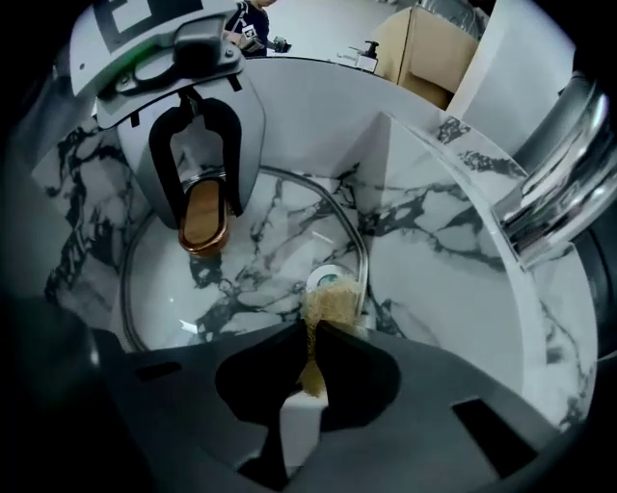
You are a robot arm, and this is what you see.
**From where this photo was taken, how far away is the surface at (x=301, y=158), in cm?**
about 22.3 cm

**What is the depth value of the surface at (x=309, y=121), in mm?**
about 168 mm

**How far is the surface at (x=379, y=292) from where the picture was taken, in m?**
about 0.136 m

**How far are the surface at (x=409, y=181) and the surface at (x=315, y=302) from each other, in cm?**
about 13.2 cm

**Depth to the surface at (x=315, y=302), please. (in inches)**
about 4.7 in

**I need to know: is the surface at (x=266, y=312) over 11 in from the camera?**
no

